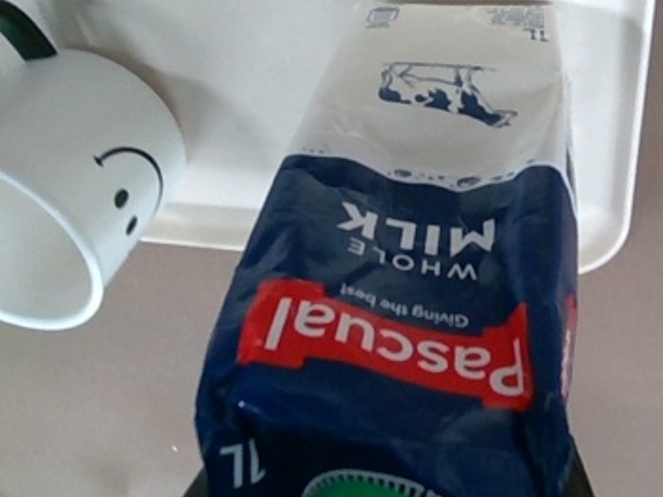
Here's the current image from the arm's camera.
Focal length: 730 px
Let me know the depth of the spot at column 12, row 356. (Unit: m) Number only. 0.56
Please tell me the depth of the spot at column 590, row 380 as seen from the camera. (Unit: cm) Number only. 39
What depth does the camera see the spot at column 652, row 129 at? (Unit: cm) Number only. 28
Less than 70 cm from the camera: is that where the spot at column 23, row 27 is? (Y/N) Y
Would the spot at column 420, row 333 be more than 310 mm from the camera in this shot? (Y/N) N
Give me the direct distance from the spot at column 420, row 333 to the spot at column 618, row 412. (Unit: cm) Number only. 32
